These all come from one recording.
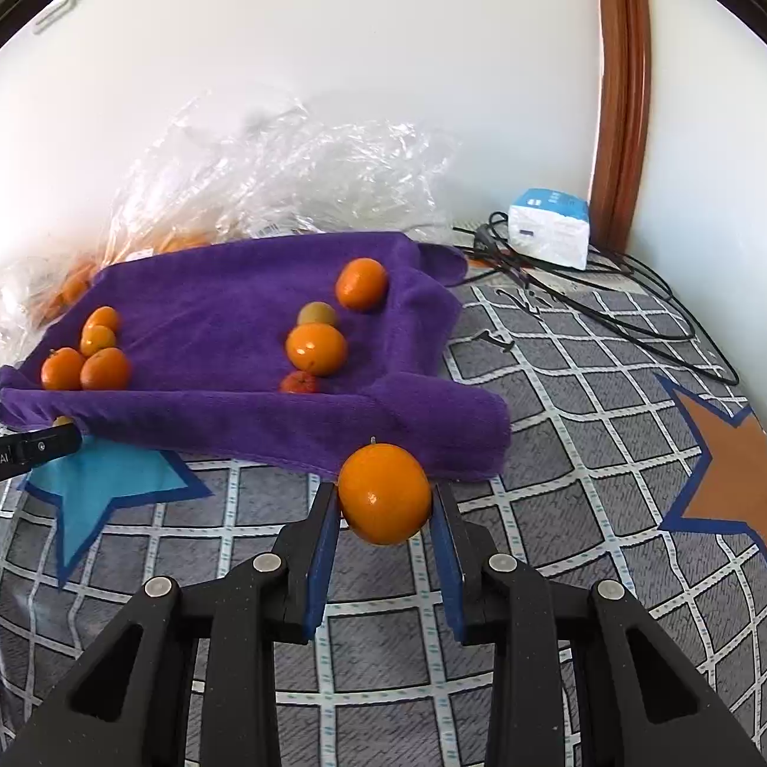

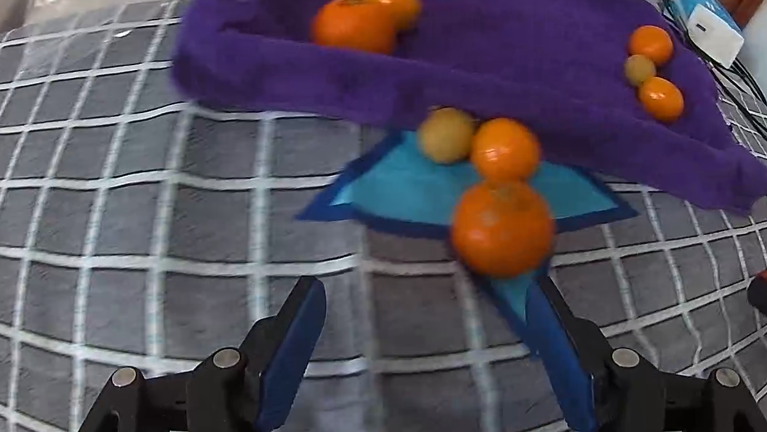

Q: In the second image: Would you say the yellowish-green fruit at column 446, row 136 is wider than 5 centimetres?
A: no
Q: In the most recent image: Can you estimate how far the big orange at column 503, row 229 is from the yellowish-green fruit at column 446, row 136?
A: around 5.2 centimetres
